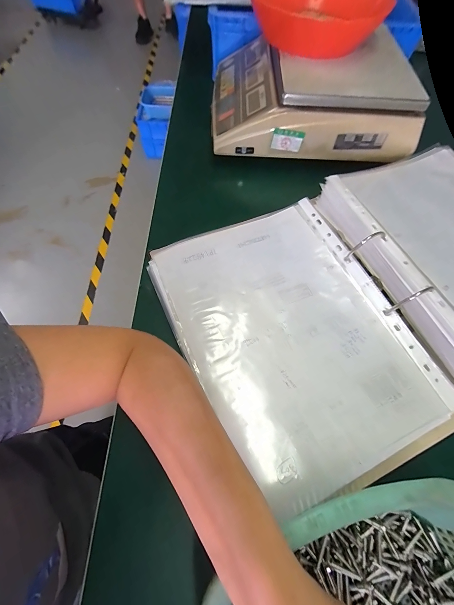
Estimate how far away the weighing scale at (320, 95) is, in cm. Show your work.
Opposite edges: (212, 98), (429, 98)
Actual span ≈ 38.8 cm
Span in the image = 429 - 212 = 217 px
Focal length ≈ 260 px
Depth = focal length × actual span / span in the image = 260 × 38.8 / 217 = 46.5 cm
